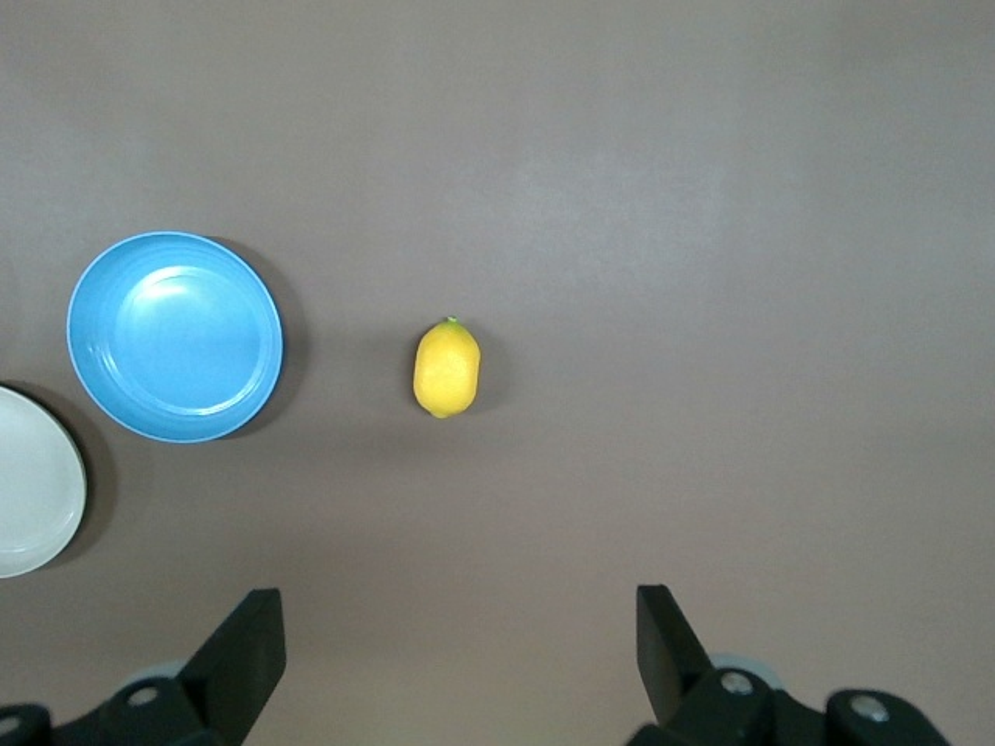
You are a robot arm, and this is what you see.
Cutting the print down the middle and keeping only the left piece, would you still have most of the blue plate at column 174, row 334?
[a] no
[b] yes
[b] yes
To fill a windowsill from end to end, which would you need a greater number of, the lemon at column 446, row 361 or the blue plate at column 174, row 334?
[a] the blue plate
[b] the lemon
[b] the lemon
If a report wrongly lists one of the lemon at column 446, row 361 or the blue plate at column 174, row 334 as the larger, which one does it list?
[a] the lemon
[b] the blue plate
[a] the lemon
Placing a thin print of this photo face up on a lightbox and looking down, which side would the blue plate at column 174, row 334 appear on: right or left?
[a] left
[b] right
[a] left
